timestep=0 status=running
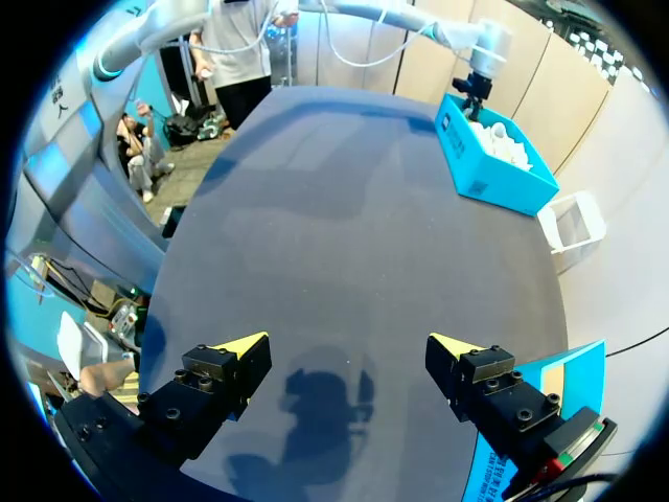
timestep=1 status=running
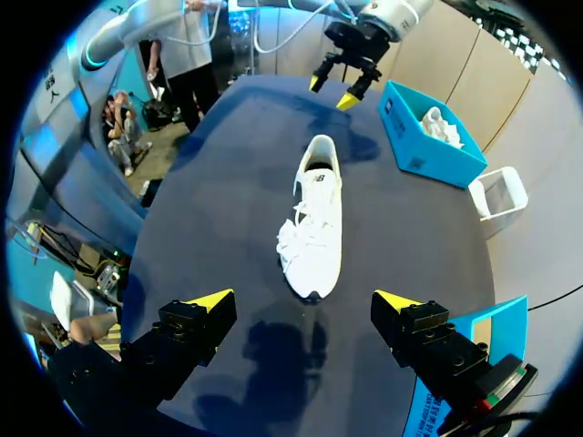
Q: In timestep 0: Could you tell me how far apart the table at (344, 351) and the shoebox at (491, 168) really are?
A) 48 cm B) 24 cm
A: A) 48 cm
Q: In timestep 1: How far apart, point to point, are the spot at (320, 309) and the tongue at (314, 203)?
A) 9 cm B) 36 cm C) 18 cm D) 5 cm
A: C) 18 cm
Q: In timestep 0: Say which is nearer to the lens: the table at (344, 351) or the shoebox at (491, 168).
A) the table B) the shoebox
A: A) the table
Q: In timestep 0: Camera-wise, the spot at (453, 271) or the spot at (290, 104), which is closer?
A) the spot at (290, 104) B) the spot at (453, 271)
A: B) the spot at (453, 271)
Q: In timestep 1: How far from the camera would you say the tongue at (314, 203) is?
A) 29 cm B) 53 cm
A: A) 29 cm
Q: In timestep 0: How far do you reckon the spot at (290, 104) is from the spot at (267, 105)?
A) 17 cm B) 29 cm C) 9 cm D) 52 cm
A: C) 9 cm
